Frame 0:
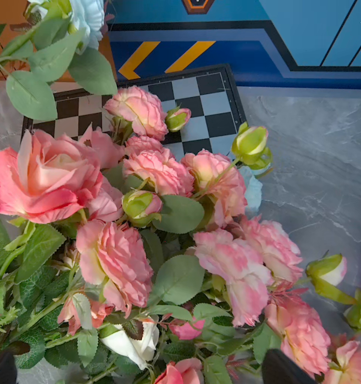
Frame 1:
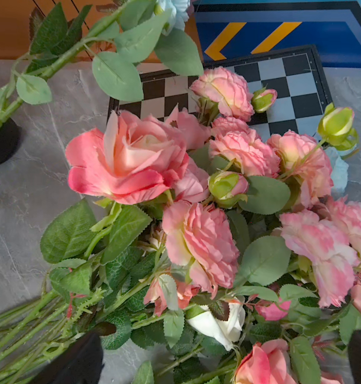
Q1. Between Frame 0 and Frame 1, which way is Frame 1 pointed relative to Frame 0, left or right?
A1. left

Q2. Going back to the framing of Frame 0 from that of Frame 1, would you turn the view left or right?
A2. right

